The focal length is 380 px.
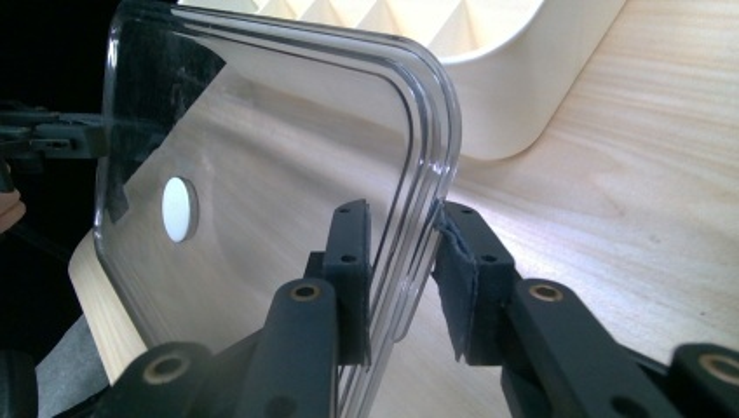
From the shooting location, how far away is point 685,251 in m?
0.139

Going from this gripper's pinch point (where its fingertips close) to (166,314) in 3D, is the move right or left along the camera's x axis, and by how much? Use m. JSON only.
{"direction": "left", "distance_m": 0.145}

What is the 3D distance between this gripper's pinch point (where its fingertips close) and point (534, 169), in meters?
0.101

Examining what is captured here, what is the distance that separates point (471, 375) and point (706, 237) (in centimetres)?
10.1

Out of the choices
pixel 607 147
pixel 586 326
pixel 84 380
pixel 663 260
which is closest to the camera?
pixel 586 326

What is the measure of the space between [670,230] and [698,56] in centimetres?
8.8

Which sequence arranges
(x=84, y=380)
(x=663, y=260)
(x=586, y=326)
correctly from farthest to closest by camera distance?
(x=84, y=380)
(x=663, y=260)
(x=586, y=326)

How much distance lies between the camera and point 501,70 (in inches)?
5.31

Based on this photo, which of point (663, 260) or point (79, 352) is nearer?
point (663, 260)

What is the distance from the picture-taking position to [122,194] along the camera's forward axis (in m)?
0.308

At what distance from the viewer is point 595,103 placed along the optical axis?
0.595ft

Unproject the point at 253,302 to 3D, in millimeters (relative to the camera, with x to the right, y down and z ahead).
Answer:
(-66, 55, 218)

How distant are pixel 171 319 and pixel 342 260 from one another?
0.221 metres

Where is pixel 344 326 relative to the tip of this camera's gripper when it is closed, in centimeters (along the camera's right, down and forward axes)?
(-1.4, 1.8, -3.6)

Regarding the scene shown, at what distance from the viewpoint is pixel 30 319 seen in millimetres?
1075

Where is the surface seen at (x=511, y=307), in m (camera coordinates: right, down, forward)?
(0.027, 0.019, 0.071)

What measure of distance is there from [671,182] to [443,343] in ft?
0.374

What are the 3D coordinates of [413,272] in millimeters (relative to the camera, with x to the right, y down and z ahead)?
(12, 18, 103)

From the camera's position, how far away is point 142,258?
0.288m

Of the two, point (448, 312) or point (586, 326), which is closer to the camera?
point (586, 326)

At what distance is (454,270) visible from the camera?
86mm

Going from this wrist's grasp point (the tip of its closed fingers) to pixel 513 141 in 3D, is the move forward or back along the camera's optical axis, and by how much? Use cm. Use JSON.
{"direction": "forward", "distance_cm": 6.3}

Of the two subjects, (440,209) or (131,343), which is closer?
(440,209)

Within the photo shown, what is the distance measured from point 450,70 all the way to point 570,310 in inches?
3.85

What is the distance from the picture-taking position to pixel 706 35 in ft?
0.567

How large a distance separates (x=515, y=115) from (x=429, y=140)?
7.8 centimetres

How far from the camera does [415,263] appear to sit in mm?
103
